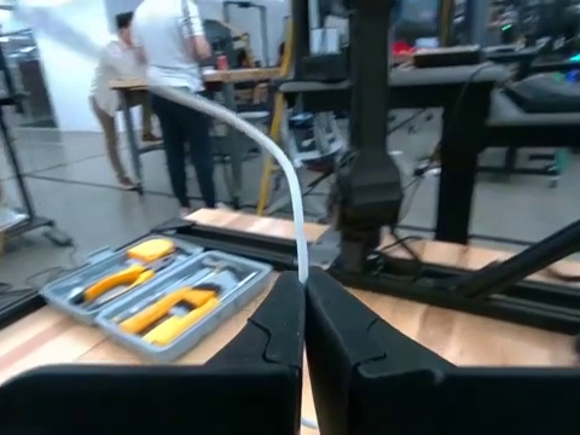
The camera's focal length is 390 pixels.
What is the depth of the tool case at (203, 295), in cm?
50.8
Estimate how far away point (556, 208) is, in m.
2.588
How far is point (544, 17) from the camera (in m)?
3.281
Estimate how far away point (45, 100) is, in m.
5.032
